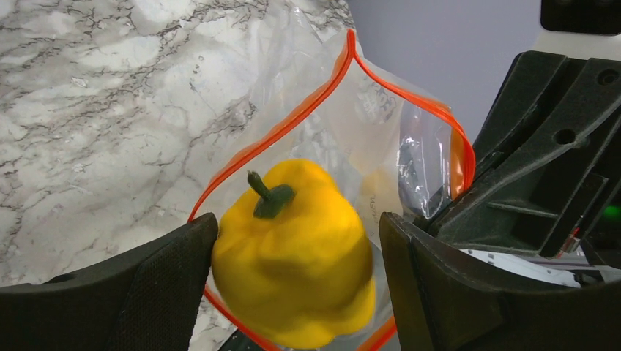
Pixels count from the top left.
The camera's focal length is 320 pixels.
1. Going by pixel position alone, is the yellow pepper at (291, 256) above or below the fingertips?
below
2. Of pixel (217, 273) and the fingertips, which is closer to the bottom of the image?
pixel (217, 273)
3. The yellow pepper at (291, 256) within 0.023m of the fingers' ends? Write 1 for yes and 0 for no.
0
